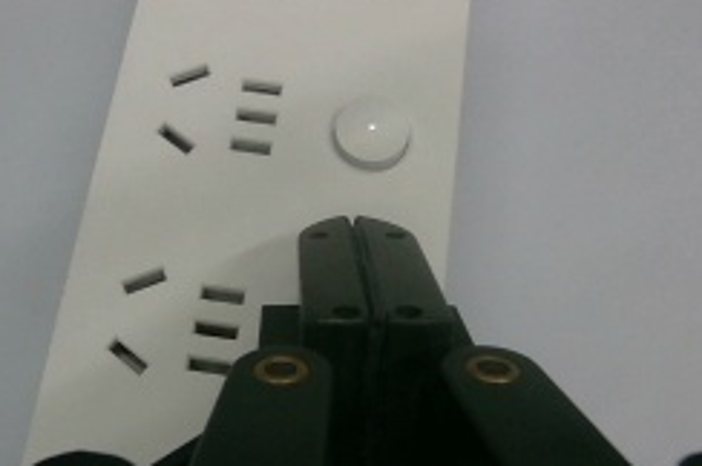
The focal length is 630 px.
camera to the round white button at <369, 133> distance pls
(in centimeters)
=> roughly 11.9 cm
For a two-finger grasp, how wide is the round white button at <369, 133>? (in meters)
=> roughly 0.015 m
